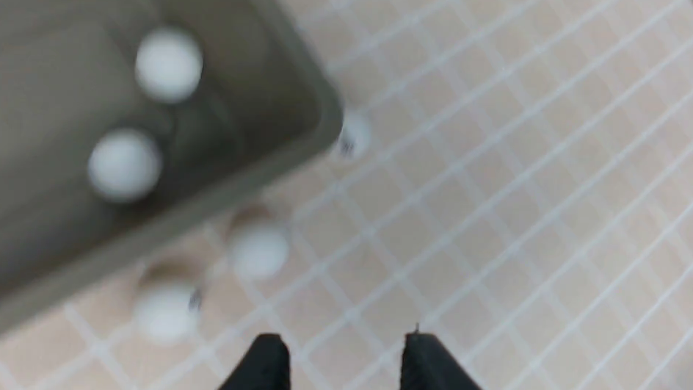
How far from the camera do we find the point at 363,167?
18.32 inches

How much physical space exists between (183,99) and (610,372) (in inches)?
14.79

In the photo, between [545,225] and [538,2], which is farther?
[538,2]

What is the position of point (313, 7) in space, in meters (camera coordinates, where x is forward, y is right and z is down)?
(0.476, -0.024, -0.133)

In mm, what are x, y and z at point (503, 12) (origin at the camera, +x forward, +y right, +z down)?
(542, 126, -146)

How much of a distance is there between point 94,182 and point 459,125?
0.265m

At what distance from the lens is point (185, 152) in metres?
0.416

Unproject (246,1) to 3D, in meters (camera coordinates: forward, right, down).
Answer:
(0.400, -0.060, -0.115)

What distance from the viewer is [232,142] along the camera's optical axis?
0.430m

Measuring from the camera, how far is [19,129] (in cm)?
38.1

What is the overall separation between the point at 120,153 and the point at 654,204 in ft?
1.417

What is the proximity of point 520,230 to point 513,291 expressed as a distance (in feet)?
0.155

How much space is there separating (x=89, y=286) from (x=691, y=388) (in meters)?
0.478

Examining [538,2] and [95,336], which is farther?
[538,2]

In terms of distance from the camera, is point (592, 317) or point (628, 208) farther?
point (628, 208)

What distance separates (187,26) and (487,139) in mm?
234

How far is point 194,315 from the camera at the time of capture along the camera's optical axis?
0.397m

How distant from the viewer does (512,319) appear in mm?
487

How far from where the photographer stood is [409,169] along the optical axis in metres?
0.479

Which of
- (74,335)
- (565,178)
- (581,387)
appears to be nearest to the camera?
(74,335)

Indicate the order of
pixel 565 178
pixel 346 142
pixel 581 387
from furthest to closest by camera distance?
pixel 565 178
pixel 581 387
pixel 346 142

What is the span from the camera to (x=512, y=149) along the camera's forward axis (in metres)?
0.518

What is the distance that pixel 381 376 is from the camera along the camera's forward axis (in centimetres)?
43.8
